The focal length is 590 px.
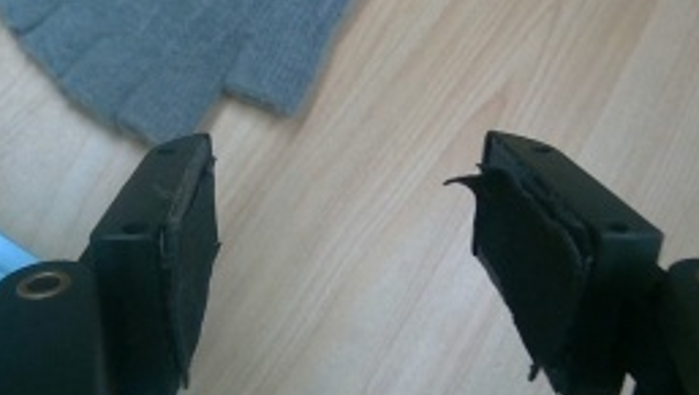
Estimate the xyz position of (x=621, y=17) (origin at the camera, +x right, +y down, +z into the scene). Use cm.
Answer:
(11.8, -7.9, 26.5)

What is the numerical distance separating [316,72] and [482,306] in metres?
0.107

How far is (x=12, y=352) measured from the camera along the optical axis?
60mm

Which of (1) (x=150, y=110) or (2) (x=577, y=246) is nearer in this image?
(2) (x=577, y=246)

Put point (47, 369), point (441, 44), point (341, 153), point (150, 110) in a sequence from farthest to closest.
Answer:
point (441, 44)
point (341, 153)
point (150, 110)
point (47, 369)

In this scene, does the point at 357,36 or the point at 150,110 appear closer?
the point at 150,110

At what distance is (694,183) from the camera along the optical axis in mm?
251

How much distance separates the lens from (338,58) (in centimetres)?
23.1

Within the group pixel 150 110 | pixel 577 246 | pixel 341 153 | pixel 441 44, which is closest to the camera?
pixel 577 246

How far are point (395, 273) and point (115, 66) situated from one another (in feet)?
0.407

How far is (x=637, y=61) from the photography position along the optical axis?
261 mm

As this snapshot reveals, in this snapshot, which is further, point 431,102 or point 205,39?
point 431,102

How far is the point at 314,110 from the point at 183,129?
0.165 feet

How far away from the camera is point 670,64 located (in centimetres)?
26.4

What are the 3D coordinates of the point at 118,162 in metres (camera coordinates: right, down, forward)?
(-0.082, -0.013, 0.203)

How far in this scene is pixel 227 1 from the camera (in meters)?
0.215

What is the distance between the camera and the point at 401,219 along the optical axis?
0.723 ft

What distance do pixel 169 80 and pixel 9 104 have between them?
58 mm

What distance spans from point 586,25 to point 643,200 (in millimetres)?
78

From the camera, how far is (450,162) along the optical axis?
0.756ft

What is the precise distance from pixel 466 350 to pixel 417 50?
0.117m

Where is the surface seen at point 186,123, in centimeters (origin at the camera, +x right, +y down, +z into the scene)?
(-5.7, -2.6, 20.3)

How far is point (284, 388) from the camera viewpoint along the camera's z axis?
196mm
